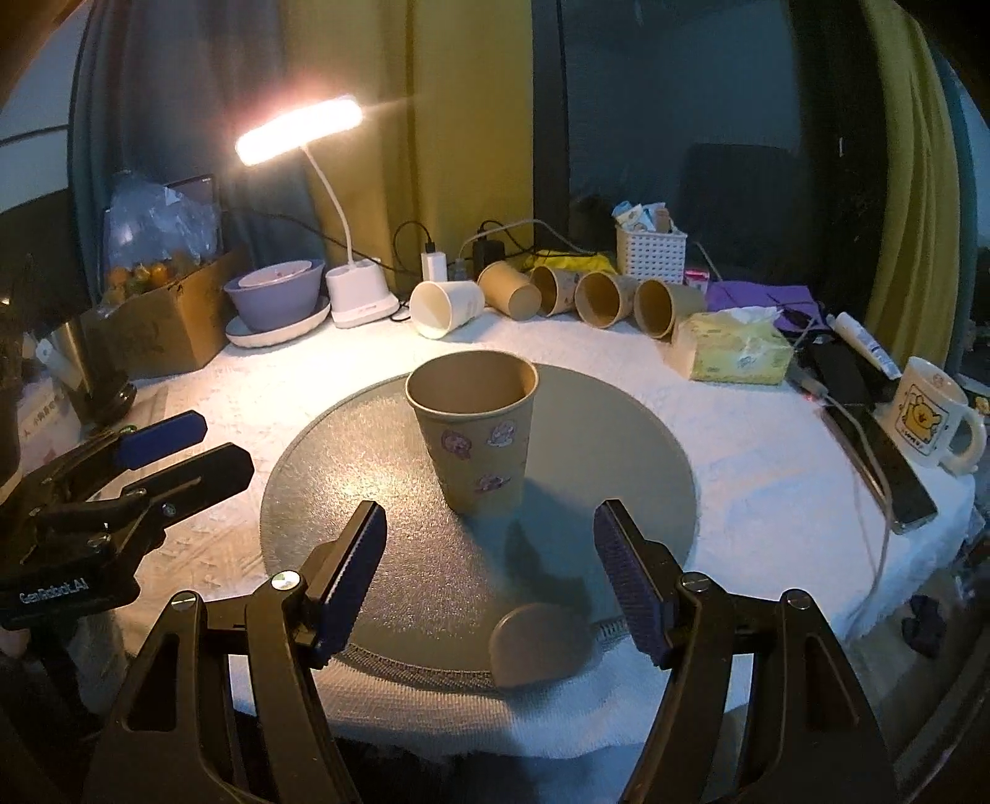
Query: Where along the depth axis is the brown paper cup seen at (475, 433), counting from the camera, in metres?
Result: Around 0.182 m.
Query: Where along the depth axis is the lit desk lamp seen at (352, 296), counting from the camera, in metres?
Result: Around 0.540 m.
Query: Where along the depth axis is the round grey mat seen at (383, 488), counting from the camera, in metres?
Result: Around 0.254 m.
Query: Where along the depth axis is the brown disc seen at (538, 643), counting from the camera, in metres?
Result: Around 0.150 m.
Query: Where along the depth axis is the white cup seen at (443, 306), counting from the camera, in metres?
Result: Around 0.445 m.
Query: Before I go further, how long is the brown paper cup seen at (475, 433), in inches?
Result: Approximately 3.9 in.
